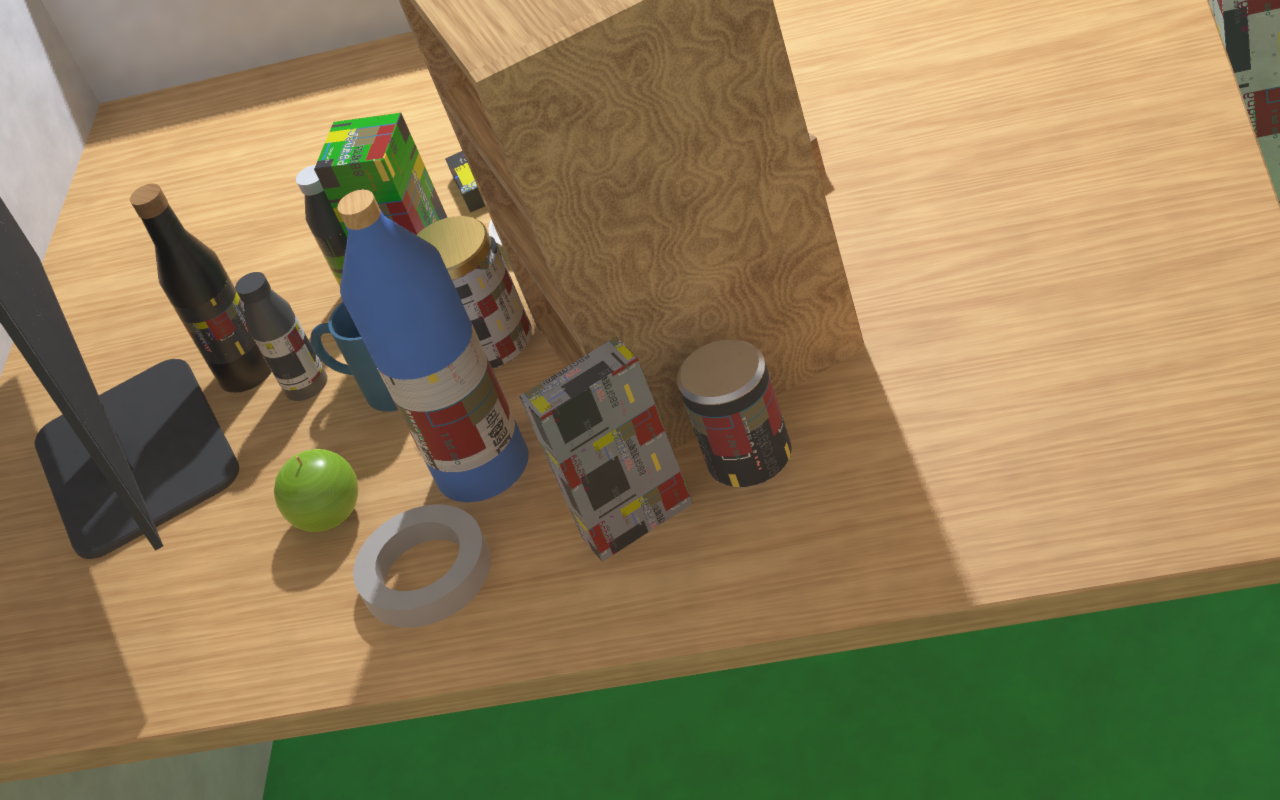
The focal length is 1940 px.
Report the depth value at the box at pixel column 607, row 448. Answer in a sentence.
The distance from the camera to the box at pixel column 607, row 448 is 1.55 metres.
please estimate depth for the bottle at pixel column 280, row 338
Answer in a sentence.
The z-distance from the camera to the bottle at pixel column 280, row 338 is 1.82 metres.
Is the point at column 515, row 463 or the point at column 446, row 182 the nearer one? Answer in a sentence.
Of the point at column 515, row 463 and the point at column 446, row 182, the lower depth value goes to the point at column 515, row 463.
I'm wondering how far the box at pixel column 607, row 448 is from the bottle at pixel column 280, row 338. Answer in a sentence.
The Euclidean distance from the bottle at pixel column 280, row 338 to the box at pixel column 607, row 448 measures 0.42 metres.
When you look at this picture and think about how far things are from the camera, which would you say is nearer, the point at column 620, row 527 or the point at column 1191, row 71? Answer in a sentence.
Of the point at column 620, row 527 and the point at column 1191, row 71, the lower depth value goes to the point at column 620, row 527.
